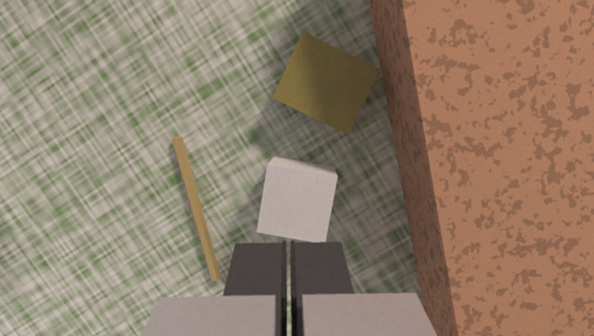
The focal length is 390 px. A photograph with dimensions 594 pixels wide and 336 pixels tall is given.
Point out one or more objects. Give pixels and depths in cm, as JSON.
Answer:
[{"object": "block", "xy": [297, 199], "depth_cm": 17.8}, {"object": "box", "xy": [495, 159], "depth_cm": 14.7}]

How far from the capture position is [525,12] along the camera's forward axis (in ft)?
0.46

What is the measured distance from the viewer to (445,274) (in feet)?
0.51

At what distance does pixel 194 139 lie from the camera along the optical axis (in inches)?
8.18

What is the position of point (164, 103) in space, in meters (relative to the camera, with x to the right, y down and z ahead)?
(-0.070, -0.034, 0.206)

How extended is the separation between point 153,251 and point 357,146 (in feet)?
0.42

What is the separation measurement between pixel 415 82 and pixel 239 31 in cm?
10.0

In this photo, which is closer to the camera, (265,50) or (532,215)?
(532,215)

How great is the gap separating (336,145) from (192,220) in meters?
0.09

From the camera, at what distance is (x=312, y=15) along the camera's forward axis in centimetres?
19.7

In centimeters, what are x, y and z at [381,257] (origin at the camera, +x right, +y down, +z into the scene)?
(4.7, 5.0, 21.4)

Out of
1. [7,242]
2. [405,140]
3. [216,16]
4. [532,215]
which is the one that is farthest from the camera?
[7,242]

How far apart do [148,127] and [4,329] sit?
15.0cm

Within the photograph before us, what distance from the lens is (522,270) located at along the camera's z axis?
0.15 m

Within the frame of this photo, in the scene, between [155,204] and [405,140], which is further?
[155,204]

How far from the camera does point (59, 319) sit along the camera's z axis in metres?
0.23

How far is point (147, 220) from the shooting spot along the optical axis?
0.21m

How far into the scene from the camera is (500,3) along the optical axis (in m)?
0.14
